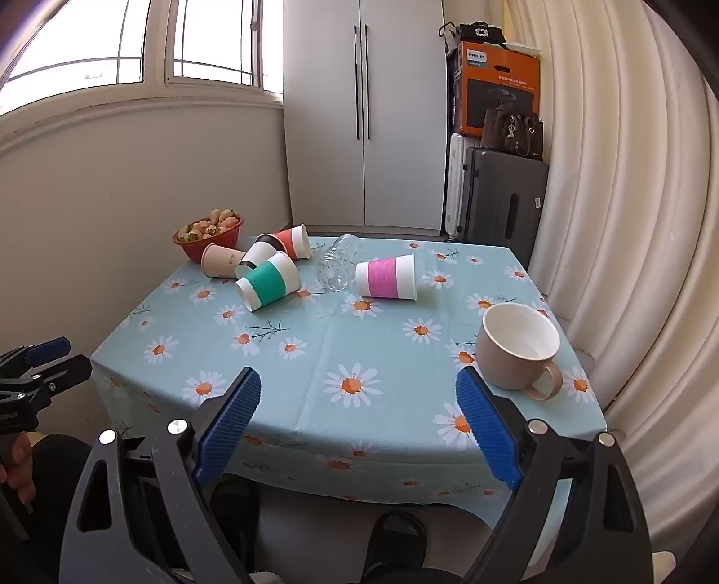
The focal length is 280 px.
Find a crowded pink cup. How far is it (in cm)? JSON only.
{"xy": [386, 279], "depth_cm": 41.1}
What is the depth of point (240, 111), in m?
1.048
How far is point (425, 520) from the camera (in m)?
0.454
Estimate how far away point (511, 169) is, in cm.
98.6
